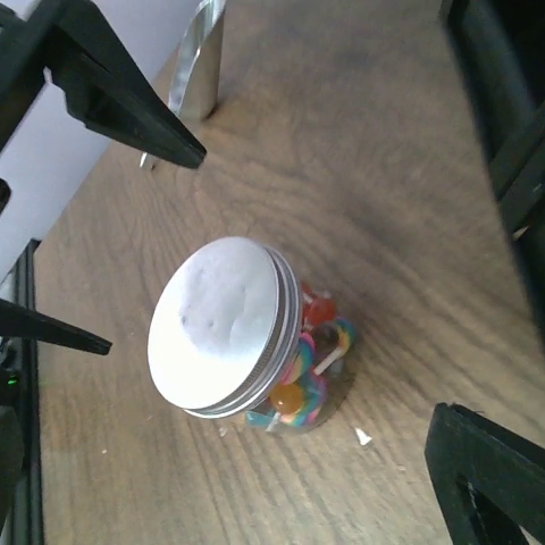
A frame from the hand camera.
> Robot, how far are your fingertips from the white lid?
103mm
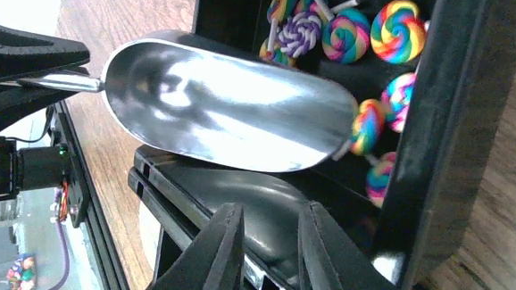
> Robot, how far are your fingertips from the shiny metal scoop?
87mm
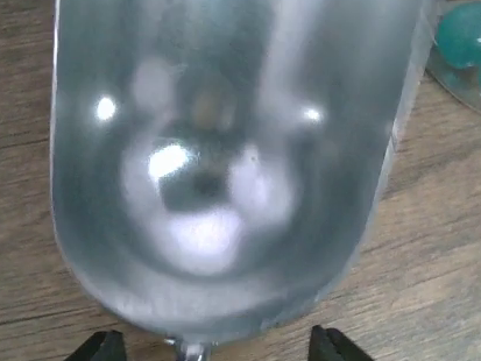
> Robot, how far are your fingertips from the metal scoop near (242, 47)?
73mm
